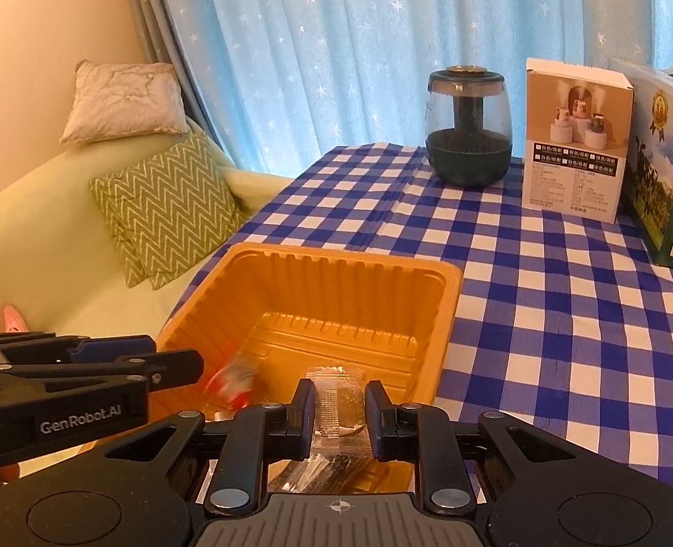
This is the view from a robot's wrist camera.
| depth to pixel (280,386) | 11.9 in. |
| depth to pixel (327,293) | 13.1 in. |
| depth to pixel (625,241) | 14.2 in. |
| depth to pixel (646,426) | 7.8 in. |
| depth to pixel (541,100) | 14.1 in. |
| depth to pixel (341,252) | 12.6 in. |
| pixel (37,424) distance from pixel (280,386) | 9.1 in. |
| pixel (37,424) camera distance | 3.1 in. |
